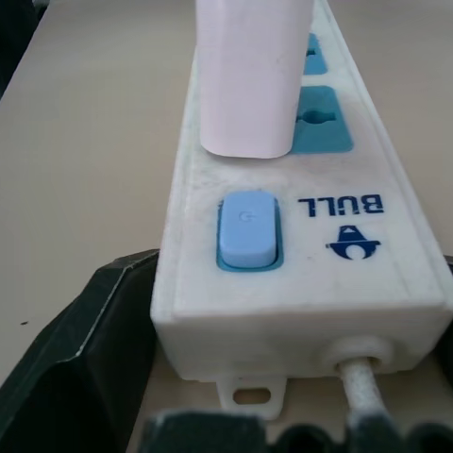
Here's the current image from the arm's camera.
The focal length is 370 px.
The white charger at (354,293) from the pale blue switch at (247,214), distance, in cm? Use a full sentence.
The distance separating the white charger at (354,293) and the pale blue switch at (247,214) is roughly 2.5cm.

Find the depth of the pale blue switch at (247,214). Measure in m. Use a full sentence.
The distance from the camera to the pale blue switch at (247,214) is 0.074m.

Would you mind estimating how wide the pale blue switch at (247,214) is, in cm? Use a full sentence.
To fit around the pale blue switch at (247,214), the fingers should spread 1.1cm.

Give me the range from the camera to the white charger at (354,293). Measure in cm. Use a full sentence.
From the viewpoint of this photo, the white charger at (354,293) is 6.5cm away.

